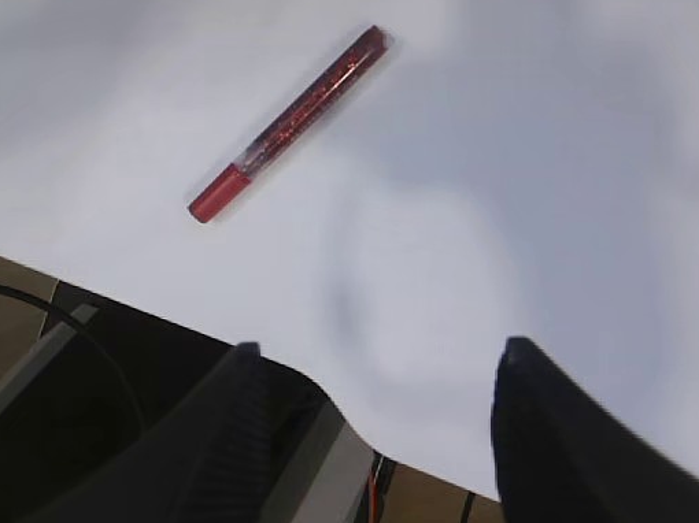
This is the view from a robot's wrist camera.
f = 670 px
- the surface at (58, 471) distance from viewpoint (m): 0.652
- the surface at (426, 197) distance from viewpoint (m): 0.335
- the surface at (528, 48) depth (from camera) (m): 0.322
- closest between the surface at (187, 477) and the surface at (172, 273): surface at (187, 477)
